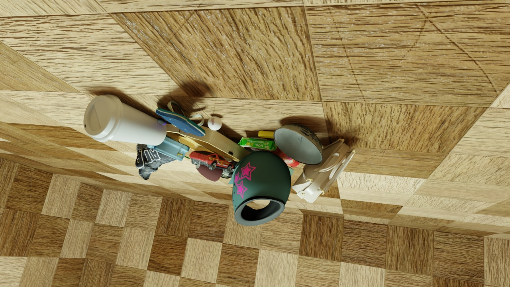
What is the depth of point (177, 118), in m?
0.942
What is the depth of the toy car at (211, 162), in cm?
122.9
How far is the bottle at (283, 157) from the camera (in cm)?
124.8
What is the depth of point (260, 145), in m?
1.135
